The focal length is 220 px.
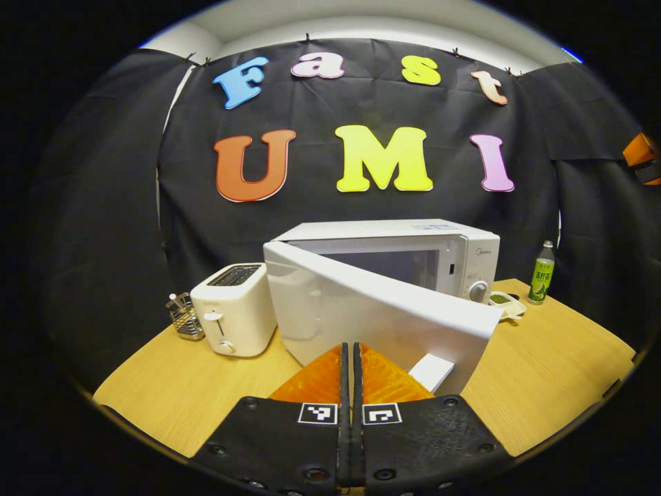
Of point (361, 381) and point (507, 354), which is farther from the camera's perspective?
point (507, 354)

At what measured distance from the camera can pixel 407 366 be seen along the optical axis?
128 millimetres

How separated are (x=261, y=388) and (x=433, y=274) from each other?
381 millimetres

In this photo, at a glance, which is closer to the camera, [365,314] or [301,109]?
[365,314]

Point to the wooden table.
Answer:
[538, 372]

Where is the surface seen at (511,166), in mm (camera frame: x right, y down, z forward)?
(730, -396, 620)

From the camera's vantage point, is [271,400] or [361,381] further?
[361,381]

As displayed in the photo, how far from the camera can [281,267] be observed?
27.7cm

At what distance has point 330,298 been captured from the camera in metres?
0.19

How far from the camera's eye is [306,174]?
2.281 feet

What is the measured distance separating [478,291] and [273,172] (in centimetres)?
69.6

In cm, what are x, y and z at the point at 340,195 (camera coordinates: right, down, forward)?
(3.0, -19.7, 70.7)

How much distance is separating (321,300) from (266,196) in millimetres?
589

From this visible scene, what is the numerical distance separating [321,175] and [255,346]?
0.60 metres

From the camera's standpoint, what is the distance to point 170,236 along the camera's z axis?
68.0cm

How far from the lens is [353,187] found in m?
0.70

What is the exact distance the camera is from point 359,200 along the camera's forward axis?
709 millimetres

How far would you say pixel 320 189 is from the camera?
70.3cm
